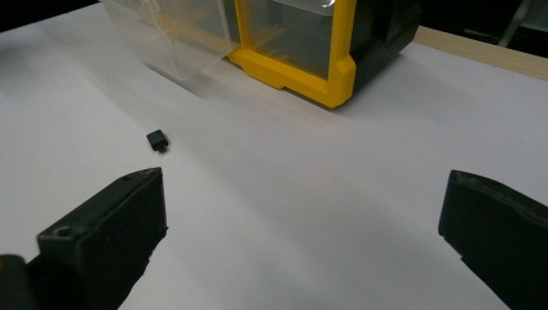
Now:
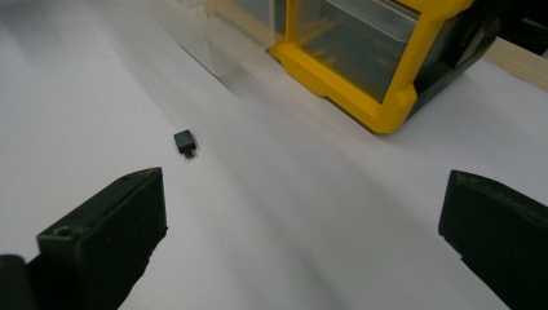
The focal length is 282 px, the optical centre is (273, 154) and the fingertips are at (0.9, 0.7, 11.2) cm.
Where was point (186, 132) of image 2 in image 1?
[158, 132]
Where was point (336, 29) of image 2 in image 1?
[286, 33]
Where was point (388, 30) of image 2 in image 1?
[316, 9]
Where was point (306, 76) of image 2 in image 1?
[265, 74]
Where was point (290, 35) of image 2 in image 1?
[244, 42]
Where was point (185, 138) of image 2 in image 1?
[157, 137]
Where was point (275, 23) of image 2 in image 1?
[230, 34]
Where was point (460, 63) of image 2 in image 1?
[391, 39]
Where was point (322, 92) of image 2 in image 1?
[280, 84]
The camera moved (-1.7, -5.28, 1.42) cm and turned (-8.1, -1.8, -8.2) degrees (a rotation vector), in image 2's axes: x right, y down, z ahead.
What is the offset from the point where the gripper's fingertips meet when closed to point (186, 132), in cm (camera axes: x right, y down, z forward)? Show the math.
In image 1: (158, 132)
Lens distortion: small
Corrected for the turn = (158, 132) rotated by (8.1, 1.8, 8.2) degrees = (173, 76)
Disparity in y = 76 − 132 = -56 px
Pixels from centre = 76 − 154 = -78 px
Depth = (focal length × move down − pixels from centre × move ahead) ÷ disparity = (282 × (-5.28) − (-78) × 1.42) ÷ (-56) = (-1488.96 − (-110.76)) ÷ (-56) = -1378.2 ÷ (-56) = 24.6 cm
Right of the camera = (x − centre x) × depth ÷ focal length = (186 − 273) × 24.6 ÷ 282 = -7.6 cm
Down from the camera = (y − centre y) × depth ÷ focal length = (132 − 154) × 24.6 ÷ 282 = -1.9 cm
From the fingertips = (right, down, depth) − fingertips = (-7.6, -1.9, 24.6) − (0.9, 0.7, 11.2) = (-8.5, -2.6, 13.4) cm
Would the fingertips close on that exact spot? no
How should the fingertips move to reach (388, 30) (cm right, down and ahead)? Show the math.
In image 1: (316, 9)
Lens distortion: small
Corrected for the turn = (316, 9) rotated by (8.1, 1.8, 8.2) degrees = (355, -37)
Disparity in y = -37 − 30 = -67 px
Pixels from centre = -37 − 154 = -191 px
Depth = (focal length × move down − pixels from centre × move ahead) ÷ disparity = (282 × (-5.28) − (-191) × 1.42) ÷ (-67) = (-1488.96 − (-271.22)) ÷ (-67) = -1217.74 ÷ (-67) = 18.2 cm
Right of the camera = (x − centre x) × depth ÷ focal length = (388 − 273) × 18.2 ÷ 282 = 7.4 cm
Down from the camera = (y − centre y) × depth ÷ focal length = (30 − 154) × 18.2 ÷ 282 = -8.0 cm
From the fingertips = (right, down, depth) − fingertips = (7.4, -8.0, 18.2) − (0.9, 0.7, 11.2) = (6.5, -8.7, 7.0) cm
Would the fingertips close on that exact spot? no
